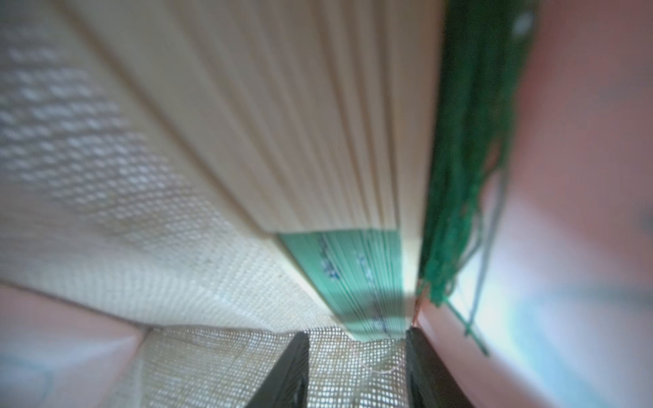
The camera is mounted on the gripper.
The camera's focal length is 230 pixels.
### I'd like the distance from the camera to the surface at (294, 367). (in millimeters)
72

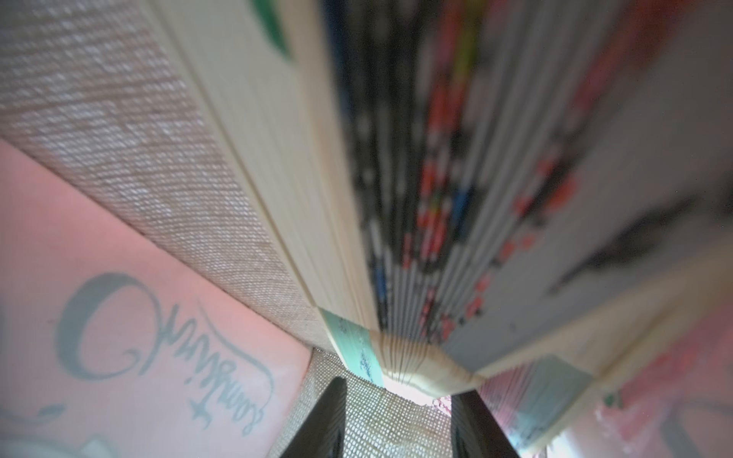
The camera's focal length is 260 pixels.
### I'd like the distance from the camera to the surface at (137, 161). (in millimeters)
75

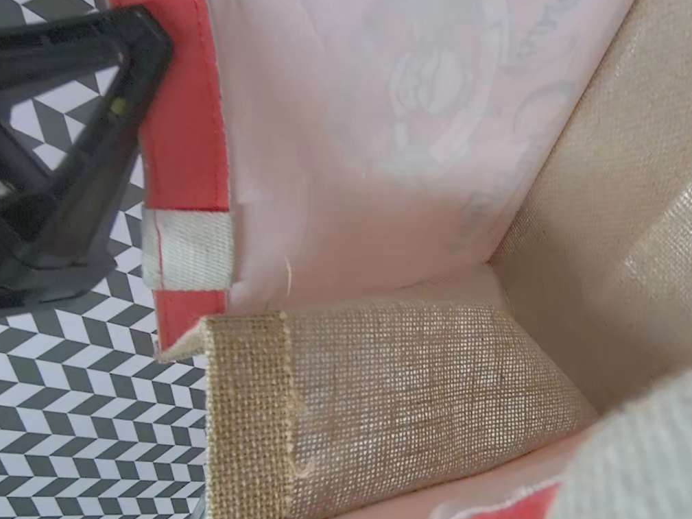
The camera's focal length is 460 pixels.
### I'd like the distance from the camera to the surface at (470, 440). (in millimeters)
202

